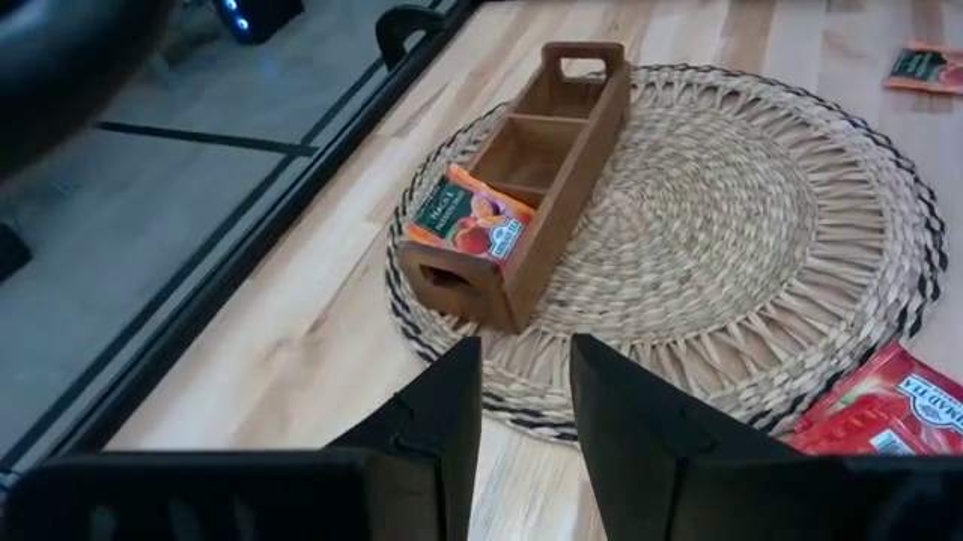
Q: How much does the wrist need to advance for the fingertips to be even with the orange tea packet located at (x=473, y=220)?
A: Still 8.3 in.
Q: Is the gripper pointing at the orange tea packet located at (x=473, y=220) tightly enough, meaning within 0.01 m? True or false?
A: False
